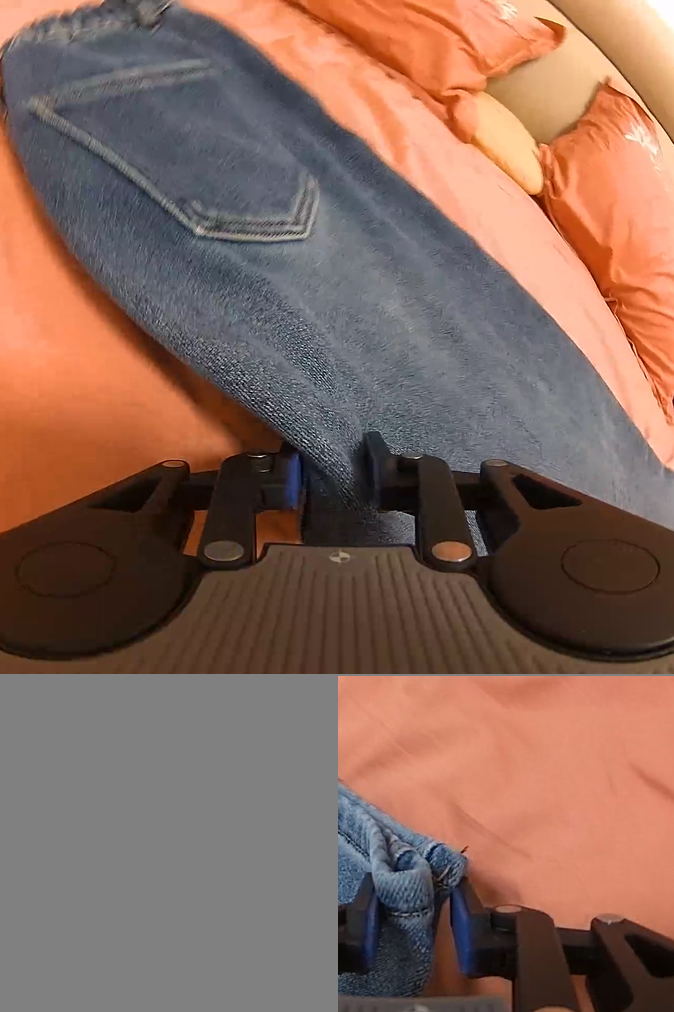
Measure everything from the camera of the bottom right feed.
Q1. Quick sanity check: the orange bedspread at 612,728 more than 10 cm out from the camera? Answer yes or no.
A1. Yes.

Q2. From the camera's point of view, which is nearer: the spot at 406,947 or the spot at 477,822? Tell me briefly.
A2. I'd say the spot at 406,947.

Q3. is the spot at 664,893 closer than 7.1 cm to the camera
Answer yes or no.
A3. No.

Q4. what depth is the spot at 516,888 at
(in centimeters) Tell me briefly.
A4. The spot at 516,888 sits about 19.5 cm away.

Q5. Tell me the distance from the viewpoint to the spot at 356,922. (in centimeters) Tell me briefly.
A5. About 9.7 cm from the camera.

